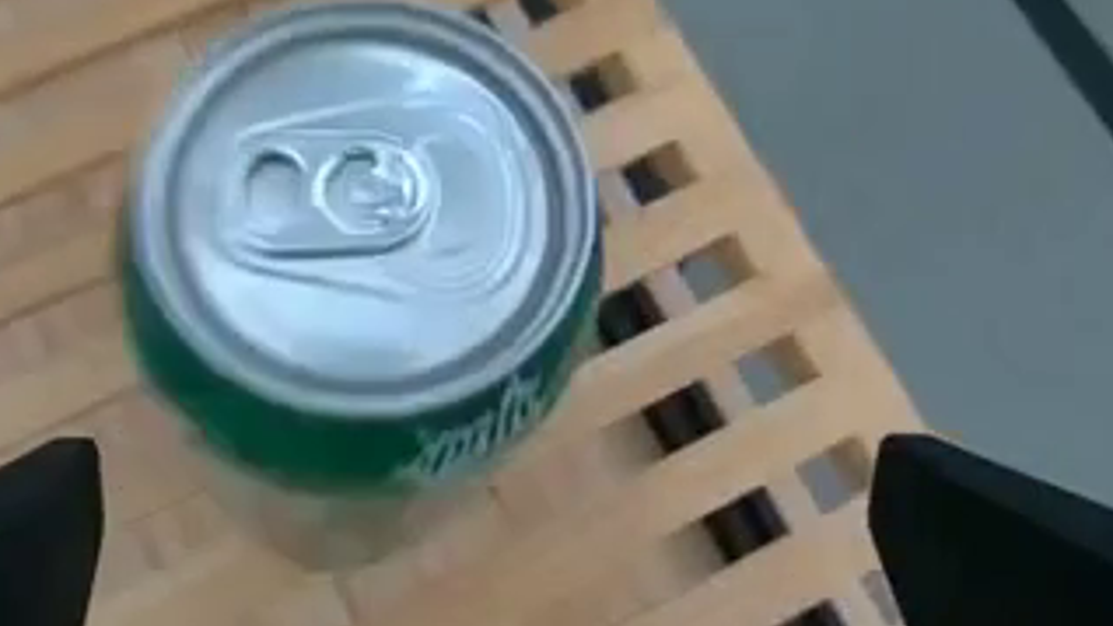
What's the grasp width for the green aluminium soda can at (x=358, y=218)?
About 6 centimetres across.
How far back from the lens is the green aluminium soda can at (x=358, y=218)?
It's 14 centimetres away.
